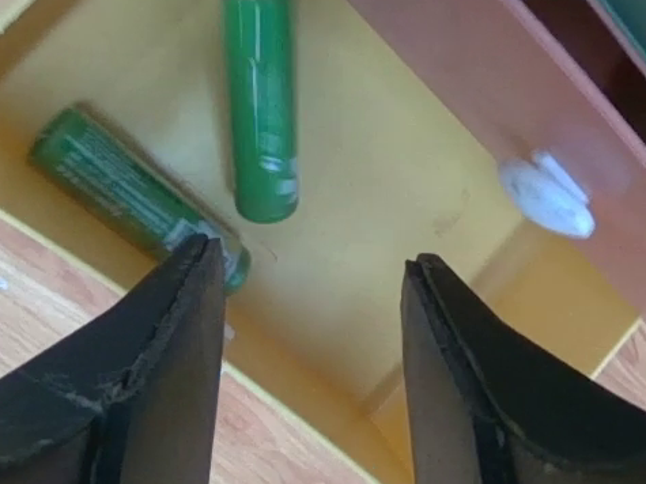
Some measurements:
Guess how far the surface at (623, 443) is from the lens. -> About 72 millimeters
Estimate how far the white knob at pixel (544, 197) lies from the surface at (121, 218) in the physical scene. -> About 122 millimeters
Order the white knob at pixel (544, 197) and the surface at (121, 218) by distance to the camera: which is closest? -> The white knob at pixel (544, 197)
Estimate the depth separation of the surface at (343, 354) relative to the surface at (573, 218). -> About 126 millimeters
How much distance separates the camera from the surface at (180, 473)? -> About 104 millimeters
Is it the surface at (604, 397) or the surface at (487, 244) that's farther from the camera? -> The surface at (487, 244)
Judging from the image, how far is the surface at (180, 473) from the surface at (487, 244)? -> About 210 millimeters
